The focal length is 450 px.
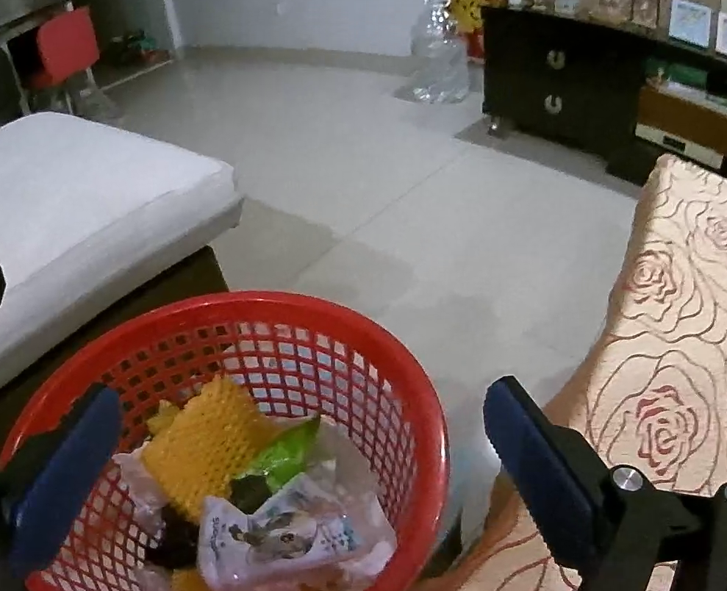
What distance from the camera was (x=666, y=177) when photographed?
43.1 centimetres

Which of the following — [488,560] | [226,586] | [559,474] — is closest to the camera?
[559,474]

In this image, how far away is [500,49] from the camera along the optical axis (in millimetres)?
1184

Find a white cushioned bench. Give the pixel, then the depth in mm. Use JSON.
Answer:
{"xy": [51, 190], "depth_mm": 443}

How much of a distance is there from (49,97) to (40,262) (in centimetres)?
230.2

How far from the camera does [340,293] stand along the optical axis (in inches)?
36.63

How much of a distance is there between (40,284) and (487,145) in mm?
1320

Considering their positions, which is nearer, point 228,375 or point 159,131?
point 228,375

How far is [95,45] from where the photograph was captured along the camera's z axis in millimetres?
1762

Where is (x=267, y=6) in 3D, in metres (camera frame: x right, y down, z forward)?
(-0.519, -1.702, 2.243)

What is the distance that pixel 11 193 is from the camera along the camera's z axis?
1.490 feet

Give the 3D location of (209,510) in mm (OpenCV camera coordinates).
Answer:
(-69, 103, 189)

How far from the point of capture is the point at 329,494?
0.209 m

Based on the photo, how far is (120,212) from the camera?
0.406m

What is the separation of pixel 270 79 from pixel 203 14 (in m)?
1.165

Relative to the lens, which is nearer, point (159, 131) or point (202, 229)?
point (202, 229)

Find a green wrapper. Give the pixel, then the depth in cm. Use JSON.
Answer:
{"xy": [282, 451], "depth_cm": 22.8}

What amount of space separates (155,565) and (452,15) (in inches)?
73.12

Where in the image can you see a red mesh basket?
[227,319]

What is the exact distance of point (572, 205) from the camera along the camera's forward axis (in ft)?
3.604
